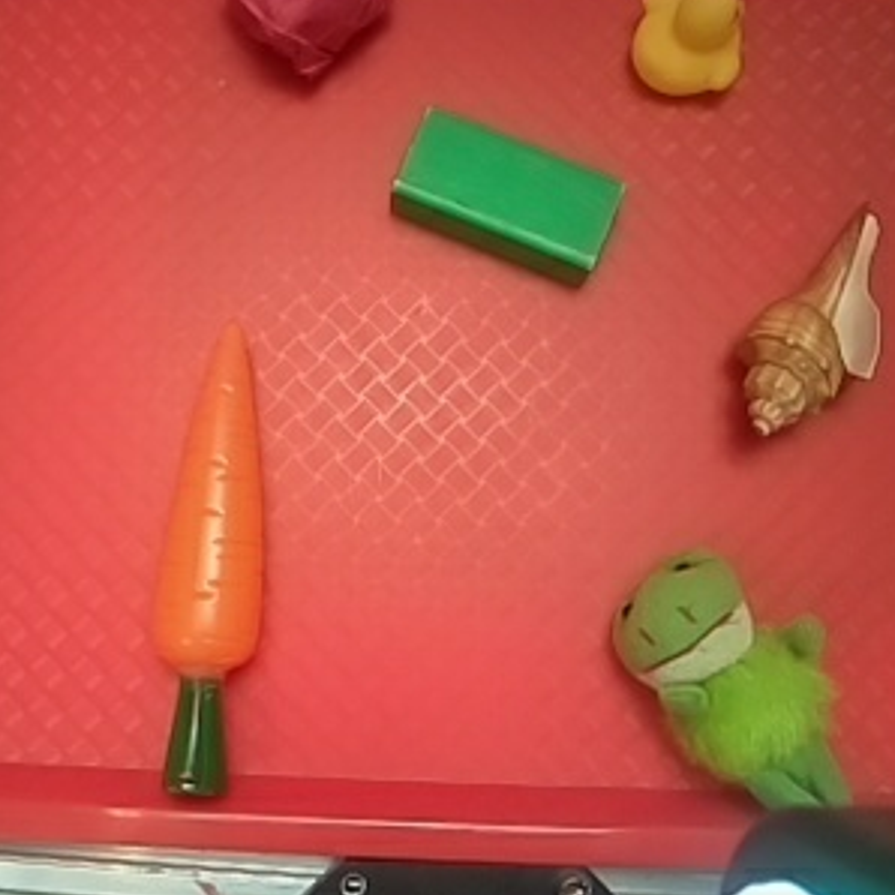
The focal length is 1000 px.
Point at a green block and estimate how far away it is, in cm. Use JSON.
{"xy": [509, 190], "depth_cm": 28.1}
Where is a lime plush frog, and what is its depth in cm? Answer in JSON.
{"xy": [722, 668], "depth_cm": 25.1}
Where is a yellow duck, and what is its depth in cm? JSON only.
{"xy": [689, 40], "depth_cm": 28.0}
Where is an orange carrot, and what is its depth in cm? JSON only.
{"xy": [214, 548], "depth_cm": 27.4}
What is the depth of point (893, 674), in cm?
27.7
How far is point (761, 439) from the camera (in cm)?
28.4
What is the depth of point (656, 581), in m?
0.265
